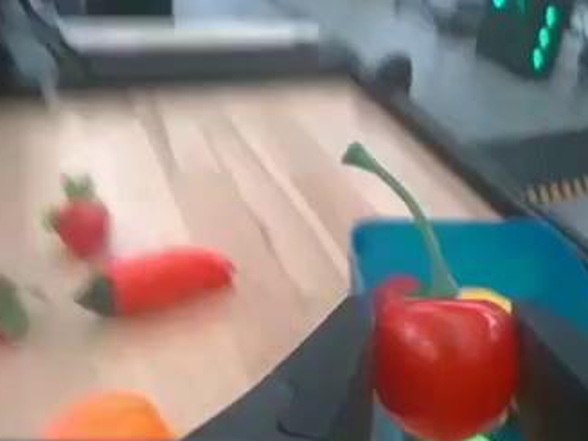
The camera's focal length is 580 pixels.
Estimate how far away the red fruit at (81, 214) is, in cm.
34.6
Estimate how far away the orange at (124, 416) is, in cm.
23.4
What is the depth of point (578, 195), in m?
2.318
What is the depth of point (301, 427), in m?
0.060
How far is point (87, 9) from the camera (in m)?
2.213
